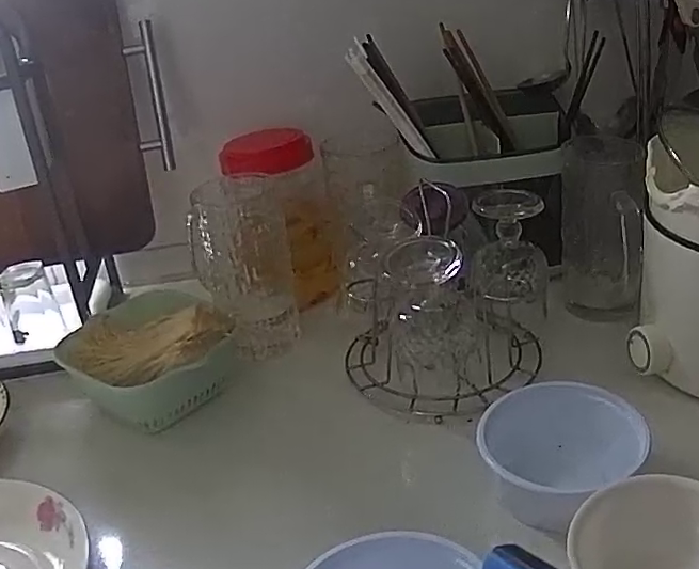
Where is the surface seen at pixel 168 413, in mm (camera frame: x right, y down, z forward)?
(-148, 106, 630)

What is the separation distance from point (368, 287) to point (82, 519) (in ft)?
0.961

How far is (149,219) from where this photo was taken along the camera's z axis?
30.73 inches

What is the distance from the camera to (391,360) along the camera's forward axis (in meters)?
0.692

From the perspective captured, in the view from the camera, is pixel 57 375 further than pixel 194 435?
Yes

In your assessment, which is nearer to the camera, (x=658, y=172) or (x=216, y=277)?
(x=658, y=172)

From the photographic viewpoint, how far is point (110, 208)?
0.766 metres

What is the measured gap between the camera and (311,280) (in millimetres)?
795

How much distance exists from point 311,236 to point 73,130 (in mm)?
260

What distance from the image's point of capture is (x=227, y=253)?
68.8 centimetres

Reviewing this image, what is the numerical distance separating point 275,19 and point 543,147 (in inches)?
11.55

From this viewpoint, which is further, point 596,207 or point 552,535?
point 596,207

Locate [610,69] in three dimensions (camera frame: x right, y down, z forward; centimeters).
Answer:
(27.8, -22.5, 77.5)

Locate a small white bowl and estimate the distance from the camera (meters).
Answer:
(665, 542), 0.451 meters

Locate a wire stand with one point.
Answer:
(426, 408)

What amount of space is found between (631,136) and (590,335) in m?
0.208

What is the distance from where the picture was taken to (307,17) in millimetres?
770

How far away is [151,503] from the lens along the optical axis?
56.0cm

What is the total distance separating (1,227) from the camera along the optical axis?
2.450ft
